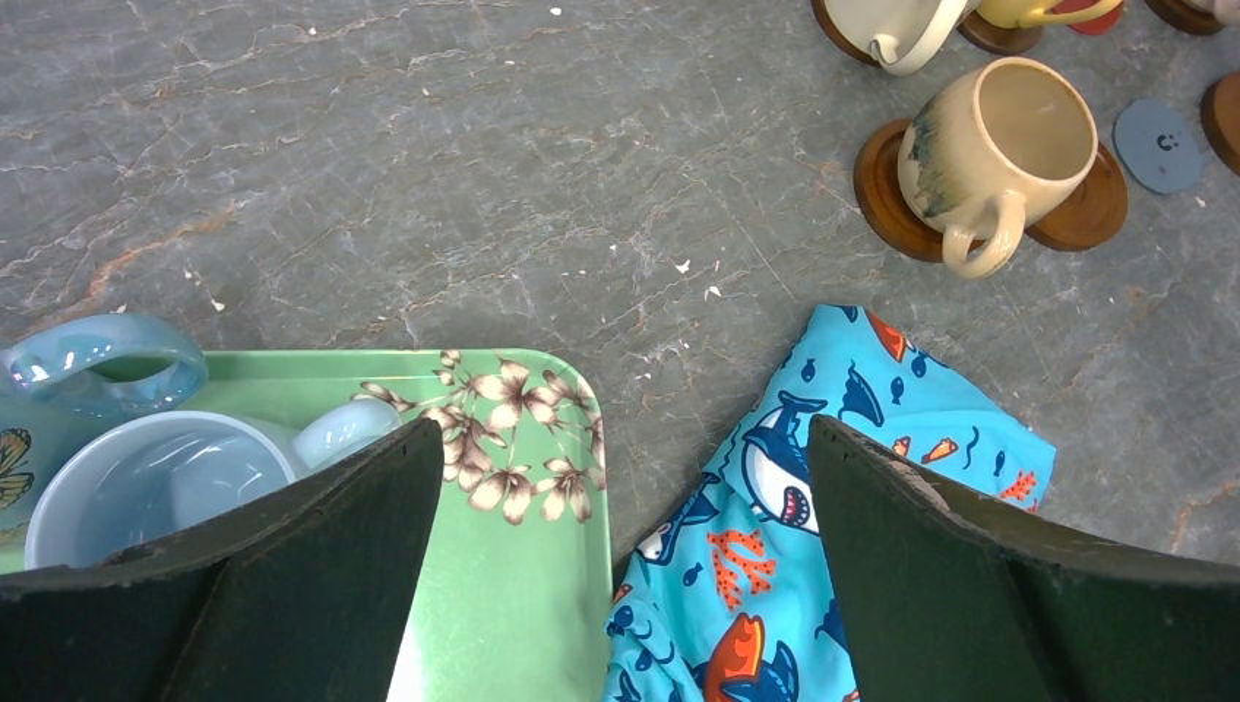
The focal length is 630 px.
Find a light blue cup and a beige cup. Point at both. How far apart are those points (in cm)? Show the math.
Light blue cup: at (179, 467), depth ≈ 30.4 cm
Beige cup: at (983, 190), depth ≈ 36.6 cm
Difference in the image plane ≈ 45.1 cm
Depth difference = 36.6 − 30.4 = 6.2 cm
Total distance = √(difference in the image plane² + depth difference²) = √(45.1² + 6.2²) = 45.5 cm
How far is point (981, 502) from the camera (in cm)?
9.3
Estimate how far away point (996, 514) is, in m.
0.088
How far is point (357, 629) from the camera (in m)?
0.102
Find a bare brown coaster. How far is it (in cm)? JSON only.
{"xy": [1082, 223], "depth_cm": 46.9}
